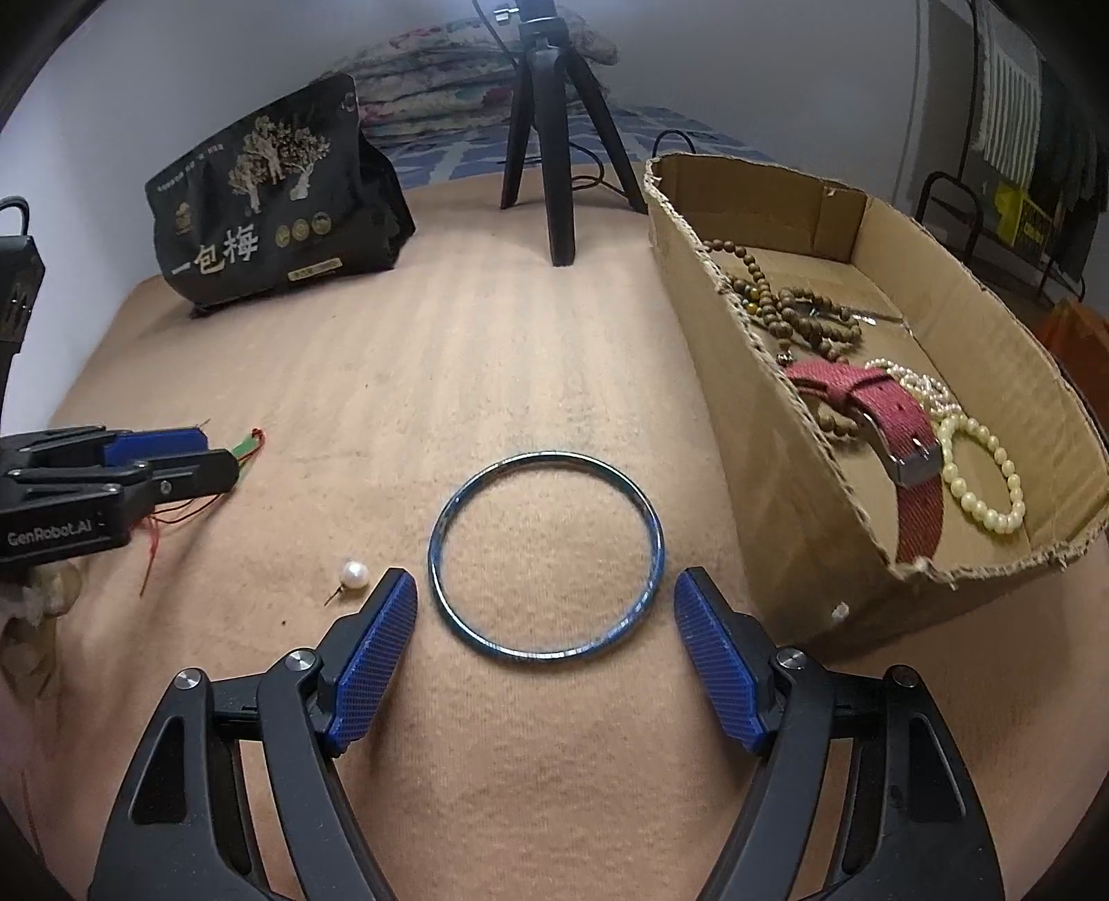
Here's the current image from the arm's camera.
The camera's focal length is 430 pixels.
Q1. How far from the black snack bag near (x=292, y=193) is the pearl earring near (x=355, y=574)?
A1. approx. 0.268 m

